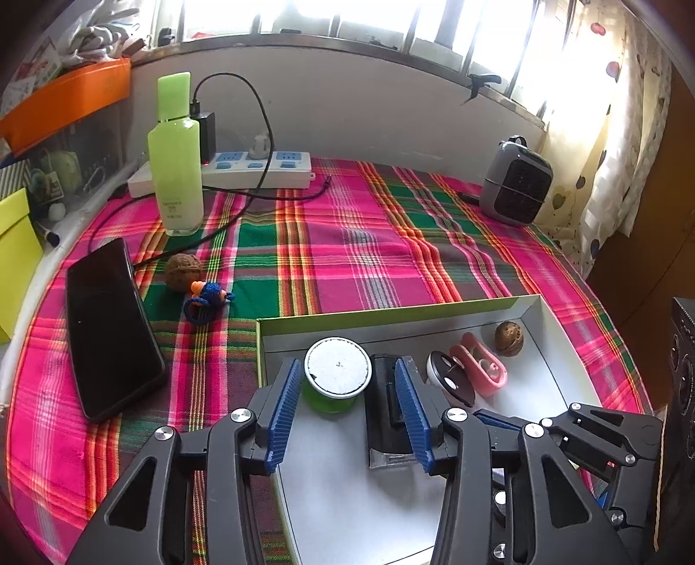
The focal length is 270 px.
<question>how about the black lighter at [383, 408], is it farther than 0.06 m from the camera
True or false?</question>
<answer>true</answer>
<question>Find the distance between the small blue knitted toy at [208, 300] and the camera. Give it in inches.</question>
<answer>6.4</answer>
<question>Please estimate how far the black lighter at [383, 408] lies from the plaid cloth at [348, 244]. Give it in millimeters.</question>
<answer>161</answer>
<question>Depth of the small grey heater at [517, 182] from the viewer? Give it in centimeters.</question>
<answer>31.9</answer>
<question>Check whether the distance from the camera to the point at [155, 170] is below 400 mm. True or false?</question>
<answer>true</answer>
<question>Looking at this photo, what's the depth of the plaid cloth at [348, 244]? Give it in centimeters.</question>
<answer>24.9</answer>
